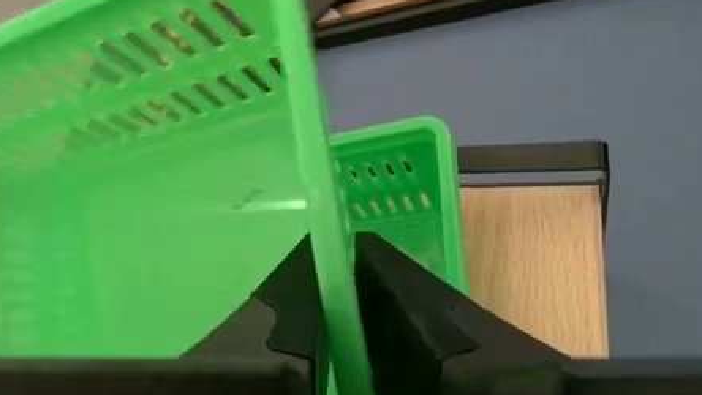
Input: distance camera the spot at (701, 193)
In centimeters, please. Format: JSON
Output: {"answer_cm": 32.9}
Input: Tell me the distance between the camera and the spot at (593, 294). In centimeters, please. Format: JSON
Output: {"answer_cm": 19.4}
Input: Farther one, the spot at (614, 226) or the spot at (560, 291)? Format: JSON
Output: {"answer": "spot at (614, 226)"}
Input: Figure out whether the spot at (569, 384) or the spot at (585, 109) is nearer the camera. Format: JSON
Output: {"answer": "spot at (569, 384)"}
